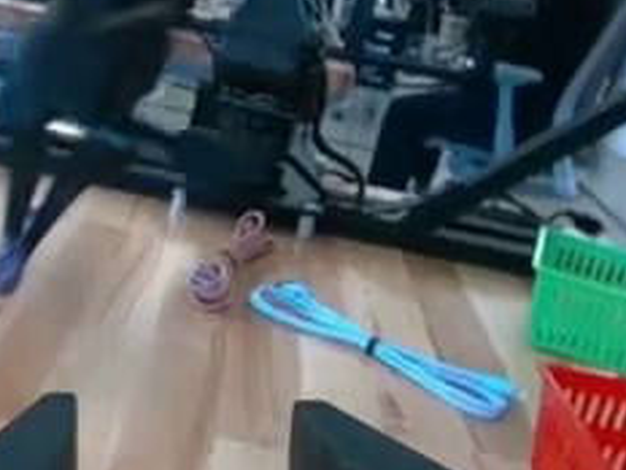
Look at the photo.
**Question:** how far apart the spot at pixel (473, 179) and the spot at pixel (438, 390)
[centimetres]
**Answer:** 28.7 centimetres.

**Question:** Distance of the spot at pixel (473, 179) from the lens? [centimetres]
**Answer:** 78.5 centimetres.

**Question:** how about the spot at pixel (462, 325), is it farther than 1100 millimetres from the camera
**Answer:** No.

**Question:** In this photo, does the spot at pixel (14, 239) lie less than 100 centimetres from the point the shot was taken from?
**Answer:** Yes.

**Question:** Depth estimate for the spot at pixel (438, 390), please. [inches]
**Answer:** 21.2 inches.

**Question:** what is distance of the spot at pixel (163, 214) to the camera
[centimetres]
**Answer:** 72.2 centimetres.

